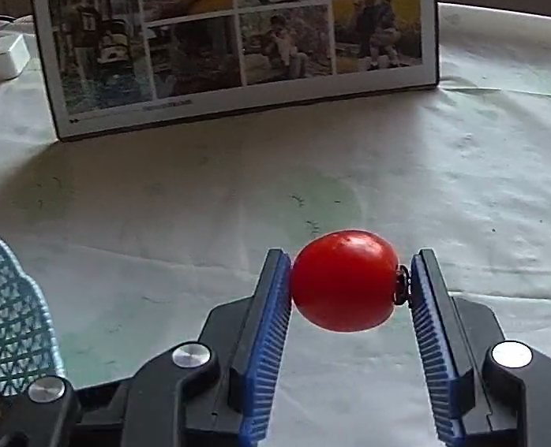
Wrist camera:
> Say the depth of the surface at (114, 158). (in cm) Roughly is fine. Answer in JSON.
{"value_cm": 32}
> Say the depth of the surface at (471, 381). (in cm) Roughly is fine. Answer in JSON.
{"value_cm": 7}
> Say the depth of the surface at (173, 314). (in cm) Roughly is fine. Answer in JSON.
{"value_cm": 23}
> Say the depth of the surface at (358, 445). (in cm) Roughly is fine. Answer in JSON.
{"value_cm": 18}
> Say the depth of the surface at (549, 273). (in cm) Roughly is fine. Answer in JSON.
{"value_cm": 22}
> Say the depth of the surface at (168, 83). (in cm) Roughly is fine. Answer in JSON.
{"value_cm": 32}
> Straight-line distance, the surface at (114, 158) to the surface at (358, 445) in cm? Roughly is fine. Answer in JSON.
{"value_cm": 24}
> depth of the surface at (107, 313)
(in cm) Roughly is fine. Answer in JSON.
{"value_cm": 23}
